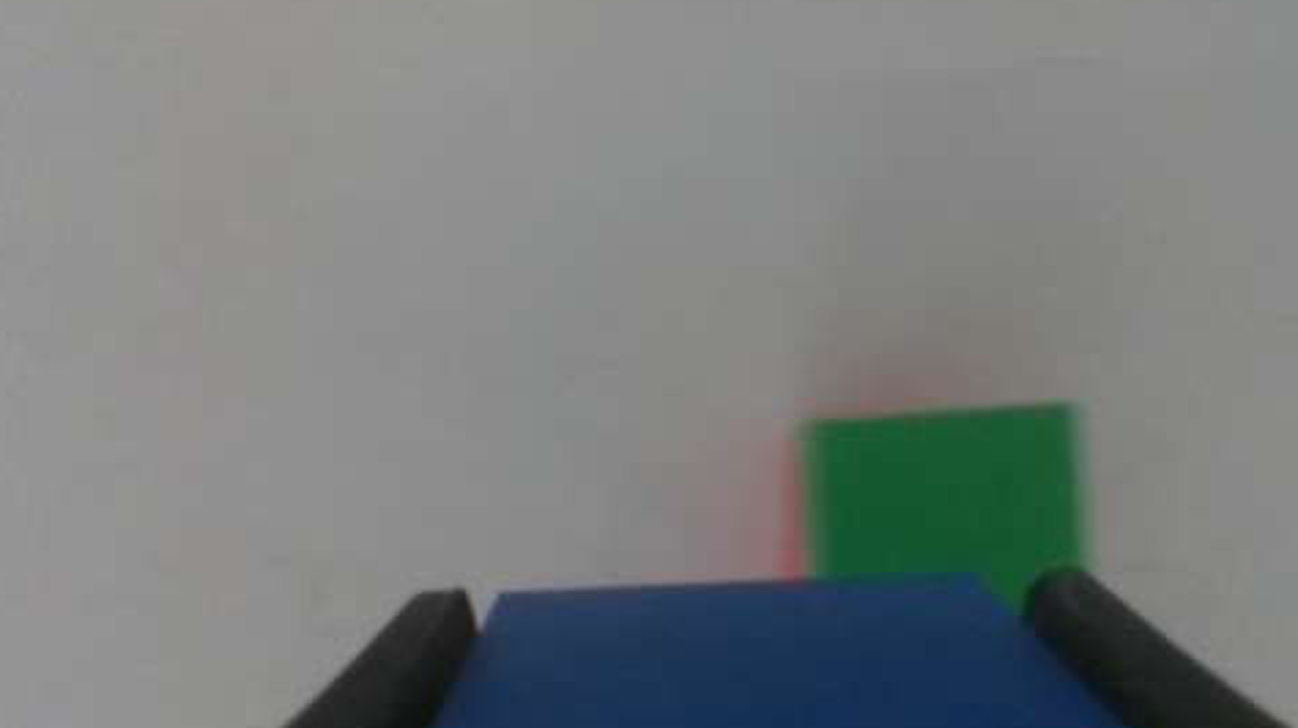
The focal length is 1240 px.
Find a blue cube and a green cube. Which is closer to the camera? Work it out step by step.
Blue cube: at (822, 715), depth ≈ 10.1 cm
Green cube: at (937, 485), depth ≈ 22.7 cm
Depths: 10.1 < 22.7
Closer to the camera: blue cube
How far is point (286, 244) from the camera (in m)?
0.325
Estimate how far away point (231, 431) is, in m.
0.320
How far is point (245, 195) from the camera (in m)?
0.326
